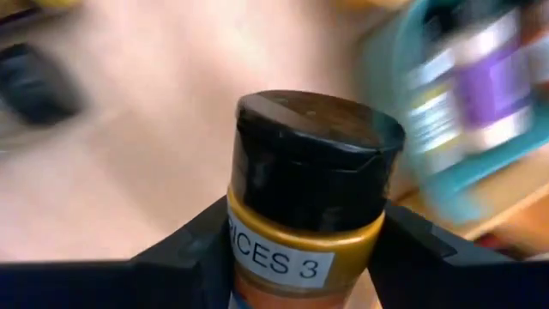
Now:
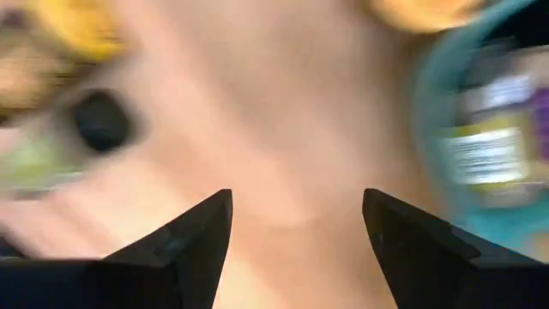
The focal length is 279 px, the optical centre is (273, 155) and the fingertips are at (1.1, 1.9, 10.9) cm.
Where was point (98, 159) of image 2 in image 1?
[35, 132]
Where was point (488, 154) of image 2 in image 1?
[428, 123]
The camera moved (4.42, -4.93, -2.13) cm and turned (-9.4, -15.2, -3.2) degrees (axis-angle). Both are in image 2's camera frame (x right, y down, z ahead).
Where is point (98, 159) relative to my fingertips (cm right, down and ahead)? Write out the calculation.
Match in image 1: (35, 132)
Lens distortion: small
With the camera's turn undone = (35, 132) rotated by (9.4, 15.2, 3.2) degrees = (139, 83)
Disparity in y = 83 - 159 = -76 px
Pixels from centre = 83 - 155 = -72 px
Depth = (focal length * move down - pixels from centre * move ahead) / disparity = (279 * (-4.93) - (-72) * (-2.13)) / (-76) = (-1375.47 - 153.36) / (-76) = -1528.83 / (-76) = 20.1 cm
Right of the camera ~ -12.8 cm
Down from the camera ~ 0.3 cm
From the fingertips = (right, down, depth) - fingertips = (-12.8, 0.3, 20.1) - (1.1, 1.9, 10.9) = (-13.9, -1.6, 9.2) cm
Between the fingers? no
